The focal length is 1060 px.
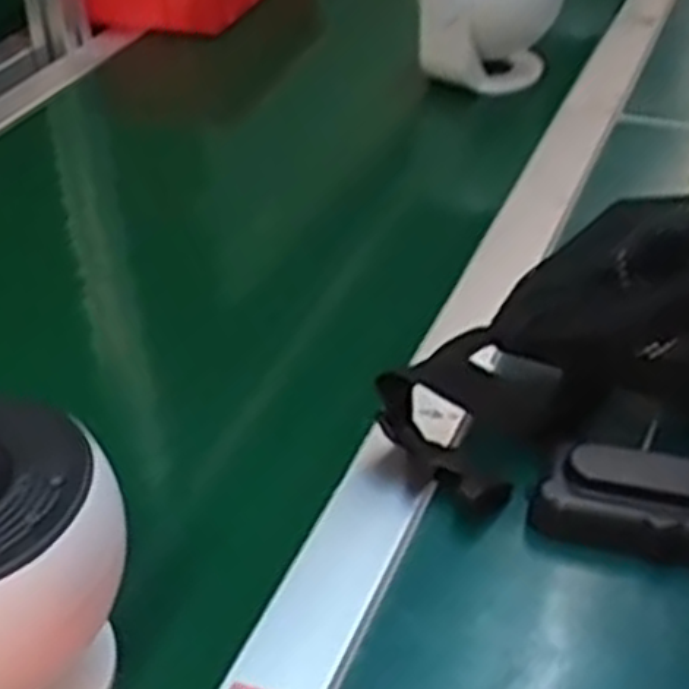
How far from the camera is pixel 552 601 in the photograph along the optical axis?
442mm

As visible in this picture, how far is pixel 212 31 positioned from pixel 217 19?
1.2cm

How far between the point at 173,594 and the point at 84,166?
54.1 cm

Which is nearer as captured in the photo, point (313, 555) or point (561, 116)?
point (313, 555)

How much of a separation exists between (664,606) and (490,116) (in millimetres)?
552

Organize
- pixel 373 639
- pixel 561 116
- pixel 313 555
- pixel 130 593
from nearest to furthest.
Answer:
pixel 373 639 → pixel 313 555 → pixel 561 116 → pixel 130 593

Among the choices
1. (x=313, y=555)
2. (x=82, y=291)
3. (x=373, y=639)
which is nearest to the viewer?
(x=373, y=639)

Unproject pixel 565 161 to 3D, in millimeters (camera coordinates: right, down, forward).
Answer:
(166, -138, 811)

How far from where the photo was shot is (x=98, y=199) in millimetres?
1102

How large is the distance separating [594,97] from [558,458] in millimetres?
471

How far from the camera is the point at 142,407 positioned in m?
1.227

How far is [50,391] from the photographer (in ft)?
4.197

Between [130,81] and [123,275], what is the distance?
0.690 feet

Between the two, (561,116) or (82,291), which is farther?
(82,291)

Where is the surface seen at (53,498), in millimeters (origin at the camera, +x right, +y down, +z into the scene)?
(-96, 51, 348)

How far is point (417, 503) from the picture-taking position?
486mm

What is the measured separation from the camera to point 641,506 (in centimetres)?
45.3

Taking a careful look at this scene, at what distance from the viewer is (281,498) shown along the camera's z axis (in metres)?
1.290

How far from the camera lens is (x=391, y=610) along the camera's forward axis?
1.426 feet

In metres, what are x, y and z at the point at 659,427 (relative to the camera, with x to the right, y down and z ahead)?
(0.154, 0.041, 0.528)

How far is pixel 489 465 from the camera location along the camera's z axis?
0.495 meters

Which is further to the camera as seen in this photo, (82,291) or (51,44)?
(82,291)

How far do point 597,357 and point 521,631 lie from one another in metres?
0.147
